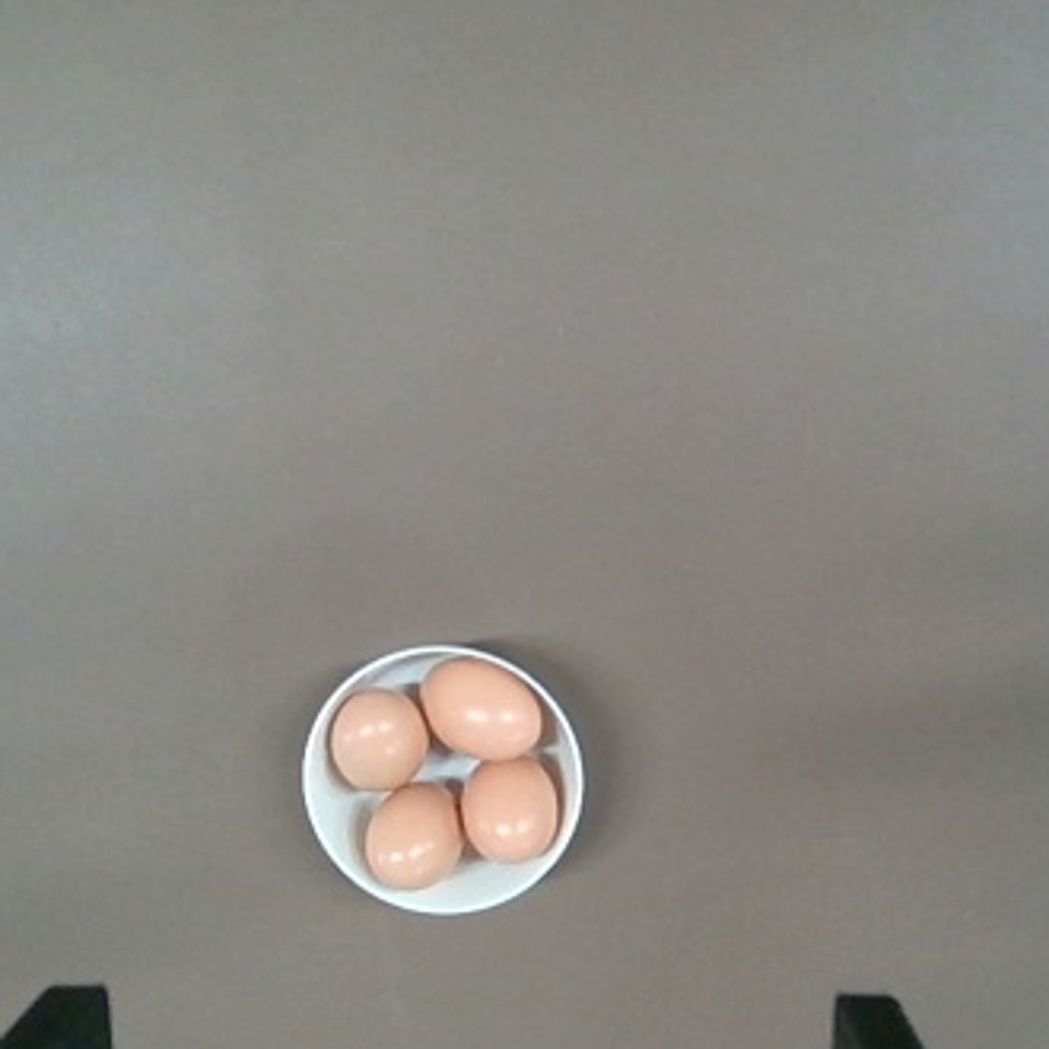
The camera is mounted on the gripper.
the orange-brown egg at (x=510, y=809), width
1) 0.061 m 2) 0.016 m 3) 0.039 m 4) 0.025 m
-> 3
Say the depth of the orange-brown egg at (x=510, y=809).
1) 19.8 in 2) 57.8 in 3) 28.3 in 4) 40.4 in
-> 1
